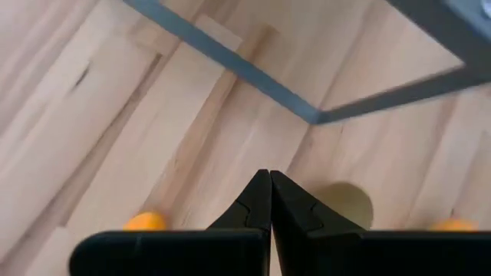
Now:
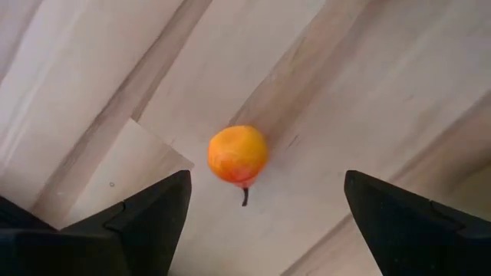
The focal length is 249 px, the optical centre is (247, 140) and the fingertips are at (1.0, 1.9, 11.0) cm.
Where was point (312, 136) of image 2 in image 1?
[198, 210]
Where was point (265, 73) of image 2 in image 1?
[159, 174]
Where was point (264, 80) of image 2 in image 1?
[159, 178]
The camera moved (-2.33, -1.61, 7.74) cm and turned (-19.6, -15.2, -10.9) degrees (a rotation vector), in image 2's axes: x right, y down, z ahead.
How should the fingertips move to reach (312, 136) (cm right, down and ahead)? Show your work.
Match in image 1: (198, 210)
Lens distortion: small
Corrected for the turn = (198, 210) rotated by (19.6, 15.2, 10.9) degrees = (262, 119)
Parallax in x = 262 - 312 = -50 px
Pixels from centre = 262 - 247 = 15 px
Depth = (focal length × move right - pixels from centre × move ahead) / parallax = (249 × (-2.33) - 15 × 7.74) / (-50) = (-580.17 - 116.1) / (-50) = -696.27 / (-50) = 13.9 cm
Right of the camera = (x - centre x) × depth / focal length = (312 - 247) × 13.9 / 249 = 3.6 cm
Down from the camera = (y - centre y) × depth / focal length = (136 - 140) × 13.9 / 249 = -0.2 cm
From the fingertips = (right, down, depth) - fingertips = (3.6, -0.2, 13.9) - (1.0, 1.9, 11.0) = (2.6, -2.1, 2.9) cm
If I closed now, would that point be between the fingertips? no
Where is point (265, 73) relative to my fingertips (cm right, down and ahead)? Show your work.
Match in image 1: (159, 174)
Lens distortion: small
Corrected for the turn = (159, 174) rotated by (19.6, 15.2, 10.9) degrees = (231, 78)
Parallax in x = 231 - 265 = -34 px
Pixels from centre = 231 - 247 = -16 px
Depth = (focal length × move right - pixels from centre × move ahead) / parallax = (249 × (-2.33) - (-16) × 7.74) / (-34) = (-580.17 - (-123.84)) / (-34) = -456.33 / (-34) = 13.4 cm
Right of the camera = (x - centre x) × depth / focal length = (265 - 247) × 13.4 / 249 = 1.0 cm
Down from the camera = (y - centre y) × depth / focal length = (73 - 140) × 13.4 / 249 = -3.6 cm
From the fingertips = (right, down, depth) - fingertips = (1.0, -3.6, 13.4) - (1.0, 1.9, 11.0) = (0.0, -5.5, 2.4) cm
If I closed now, would that point be between the fingertips? no
